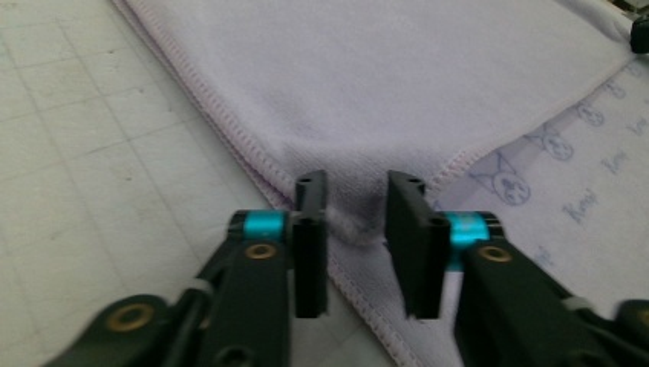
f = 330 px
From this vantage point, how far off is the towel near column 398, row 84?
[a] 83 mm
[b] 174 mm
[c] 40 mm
b
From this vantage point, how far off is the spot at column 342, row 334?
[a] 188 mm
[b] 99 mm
b
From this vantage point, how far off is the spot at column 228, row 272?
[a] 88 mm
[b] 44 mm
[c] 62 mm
c
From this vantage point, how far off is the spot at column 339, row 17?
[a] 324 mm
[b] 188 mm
b
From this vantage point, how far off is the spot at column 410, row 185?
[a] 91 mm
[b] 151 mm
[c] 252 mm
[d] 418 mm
a
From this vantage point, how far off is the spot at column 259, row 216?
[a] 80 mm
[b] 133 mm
a
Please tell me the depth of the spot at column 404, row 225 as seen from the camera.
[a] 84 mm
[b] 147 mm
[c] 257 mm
a
